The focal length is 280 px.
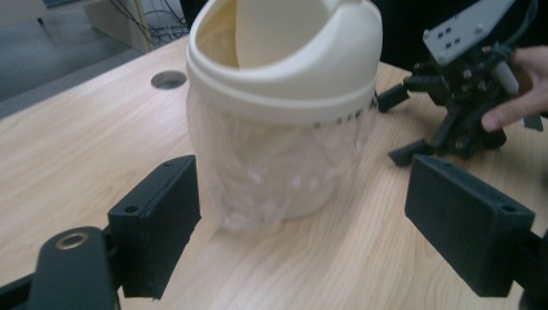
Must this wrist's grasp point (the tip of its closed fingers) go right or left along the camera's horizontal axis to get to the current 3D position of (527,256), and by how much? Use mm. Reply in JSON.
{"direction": "right", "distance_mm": 47}

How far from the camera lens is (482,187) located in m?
0.07

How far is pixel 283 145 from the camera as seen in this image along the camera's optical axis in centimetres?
17.6

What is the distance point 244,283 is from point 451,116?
0.25 m

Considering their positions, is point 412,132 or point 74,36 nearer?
point 412,132

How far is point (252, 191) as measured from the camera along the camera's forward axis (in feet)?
0.70

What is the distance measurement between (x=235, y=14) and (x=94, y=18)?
6.716 feet

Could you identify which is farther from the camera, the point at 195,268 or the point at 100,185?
the point at 100,185

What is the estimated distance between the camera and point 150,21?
1857mm

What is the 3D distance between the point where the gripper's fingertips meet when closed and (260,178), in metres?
0.08

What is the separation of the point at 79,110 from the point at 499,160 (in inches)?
20.17

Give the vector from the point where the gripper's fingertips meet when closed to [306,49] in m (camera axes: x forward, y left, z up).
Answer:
(0.033, -0.007, 0.063)

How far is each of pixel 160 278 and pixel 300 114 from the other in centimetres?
11.3

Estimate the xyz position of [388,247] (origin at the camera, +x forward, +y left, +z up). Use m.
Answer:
(0.245, -0.100, -0.081)

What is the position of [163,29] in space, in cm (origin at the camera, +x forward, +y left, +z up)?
(179.4, 71.2, 81.2)

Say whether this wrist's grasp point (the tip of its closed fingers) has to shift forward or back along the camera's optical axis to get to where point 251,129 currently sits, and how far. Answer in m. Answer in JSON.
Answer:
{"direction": "forward", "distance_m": 0.057}

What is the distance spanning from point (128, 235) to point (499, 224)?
0.09m

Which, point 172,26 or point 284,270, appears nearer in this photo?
point 284,270

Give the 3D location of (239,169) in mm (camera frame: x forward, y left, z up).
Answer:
(195, 24, -10)

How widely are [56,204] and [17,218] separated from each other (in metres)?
0.03

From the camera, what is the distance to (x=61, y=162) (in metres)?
0.29

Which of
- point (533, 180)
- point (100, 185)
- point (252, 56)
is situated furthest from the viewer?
point (533, 180)

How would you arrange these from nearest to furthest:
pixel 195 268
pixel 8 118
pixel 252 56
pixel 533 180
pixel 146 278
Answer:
pixel 146 278
pixel 252 56
pixel 195 268
pixel 533 180
pixel 8 118

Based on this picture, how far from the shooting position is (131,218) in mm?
63

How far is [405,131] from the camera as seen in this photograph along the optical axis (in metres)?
0.35

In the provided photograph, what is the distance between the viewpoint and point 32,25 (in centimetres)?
182.3

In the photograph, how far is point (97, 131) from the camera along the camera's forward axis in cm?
32.7
